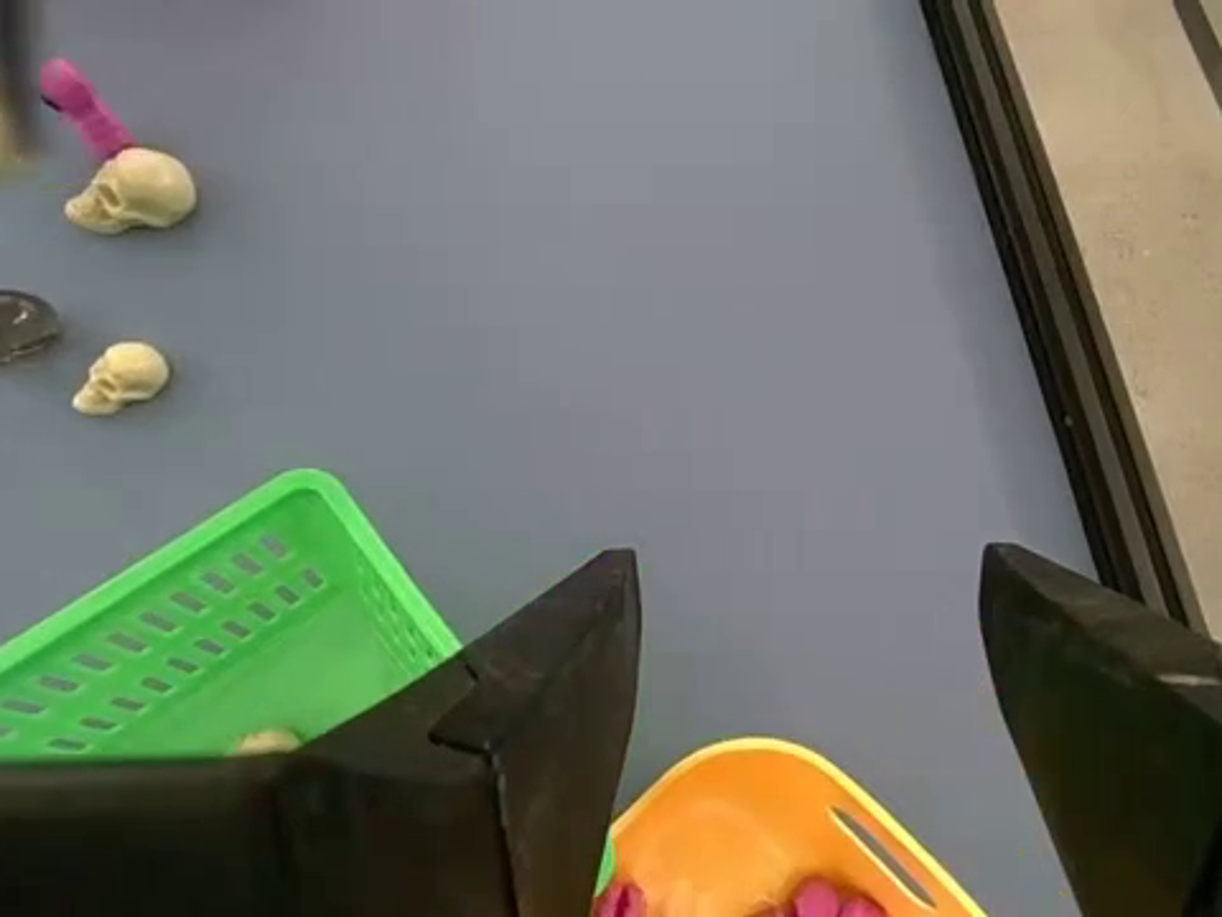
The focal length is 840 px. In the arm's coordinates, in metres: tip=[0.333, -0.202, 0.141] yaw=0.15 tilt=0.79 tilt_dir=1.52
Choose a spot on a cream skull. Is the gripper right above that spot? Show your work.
Cream skull: pixel (141, 189)
Where the gripper would land: (664, 714)
Offset right in the image ≈ -0.161 m
Offset up in the image ≈ 0.139 m
Image right, in the arm's axes = (cos(yaw), sin(yaw)) = (cos(0.15), sin(0.15)) = (0.989, 0.149)
Image up, in the arm's axes = (-sin(yaw), cos(yaw)) = (-0.149, 0.989)
Move = offset right * image right + offset up * image up = -0.161 * (0.989, 0.149) + 0.139 * (-0.149, 0.989) = (-0.180, 0.113) m
New position = tip + move = (0.333, -0.202) + (-0.180, 0.113) = (0.153, -0.089) m
Distance to move = sqrt((-0.180)^2 + 0.113^2) = 0.213 m
Lined up (within 0.02 m)? 0.213 >= 0.02, so no
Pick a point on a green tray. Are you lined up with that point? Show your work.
Green tray: pixel (266, 625)
Where the gripper would land: (664, 714)
Offset right in the image ≈ -0.105 m
Offset up in the image ≈ 0.018 m
Image right, in the arm's axes = (cos(yaw), sin(yaw)) = (cos(0.15), sin(0.15)) = (0.989, 0.149)
Image up, in the arm's axes = (-sin(yaw), cos(yaw)) = (-0.149, 0.989)
Move = offset right * image right + offset up * image up = -0.105 * (0.989, 0.149) + 0.018 * (-0.149, 0.989) = (-0.107, 0.002) m
New position = tip + move = (0.333, -0.202) + (-0.107, 0.002) = (0.226, -0.200) m
Distance to move = sqrt((-0.107)^2 + 0.002^2) = 0.107 m
Lined up (within 0.02 m)? 0.107 >= 0.02, so no
